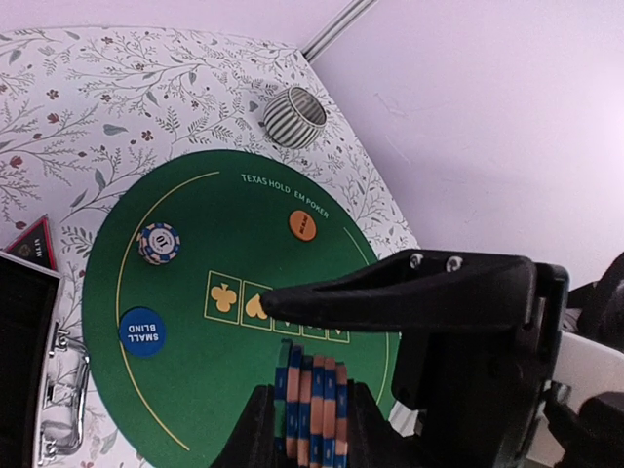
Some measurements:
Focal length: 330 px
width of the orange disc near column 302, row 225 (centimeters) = 5.0
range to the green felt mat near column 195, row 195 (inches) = 15.6
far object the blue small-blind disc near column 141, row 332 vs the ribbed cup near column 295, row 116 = ribbed cup
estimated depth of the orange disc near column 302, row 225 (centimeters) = 49.7
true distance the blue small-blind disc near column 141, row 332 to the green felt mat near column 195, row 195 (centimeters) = 18.2
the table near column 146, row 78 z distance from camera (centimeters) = 41.2
